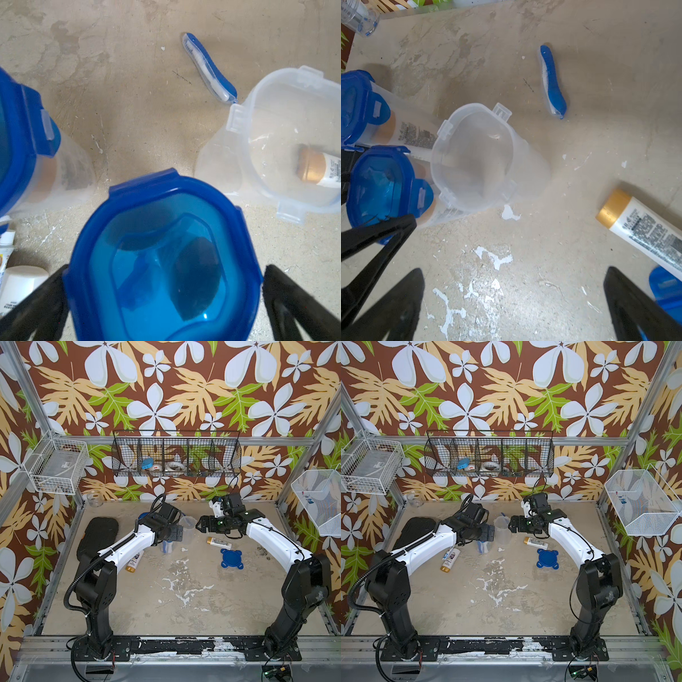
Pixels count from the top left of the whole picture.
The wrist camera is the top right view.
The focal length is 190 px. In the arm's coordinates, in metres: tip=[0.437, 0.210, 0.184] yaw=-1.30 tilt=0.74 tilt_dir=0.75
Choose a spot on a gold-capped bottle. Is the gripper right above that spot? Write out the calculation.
Gold-capped bottle: pixel (666, 242)
Spot straight below the gripper: (564, 235)
Gap right in the image ~ 0.102 m
Gap up in the image ~ 0.002 m
Image right, in the arm's axes = (cos(yaw), sin(yaw)) = (cos(-1.30), sin(-1.30)) = (0.267, -0.964)
Image up, in the arm's axes = (-sin(yaw), cos(yaw)) = (0.964, 0.267)
Move = gap right * image right + gap up * image up = 0.102 * (0.267, -0.964) + 0.002 * (0.964, 0.267) = (0.029, -0.098) m
New position = tip + move = (0.437, 0.210) + (0.029, -0.098) = (0.466, 0.112) m
Distance to move = sqrt(0.029**2 + (-0.098)**2) = 0.102 m
Lined up (within 0.02 m)? 0.102 >= 0.02, so no
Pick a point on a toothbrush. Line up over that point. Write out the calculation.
Toothbrush: pixel (552, 79)
Spot straight below the gripper: (564, 235)
Gap right in the image ~ -0.004 m
Gap up in the image ~ 0.197 m
Image right, in the arm's axes = (cos(yaw), sin(yaw)) = (cos(-1.30), sin(-1.30)) = (0.267, -0.964)
Image up, in the arm's axes = (-sin(yaw), cos(yaw)) = (0.964, 0.267)
Move = gap right * image right + gap up * image up = -0.004 * (0.267, -0.964) + 0.197 * (0.964, 0.267) = (0.189, 0.056) m
New position = tip + move = (0.437, 0.210) + (0.189, 0.056) = (0.626, 0.266) m
Distance to move = sqrt(0.189**2 + 0.056**2) = 0.197 m
Lined up already (within 0.02 m)? 0.197 >= 0.02, so no
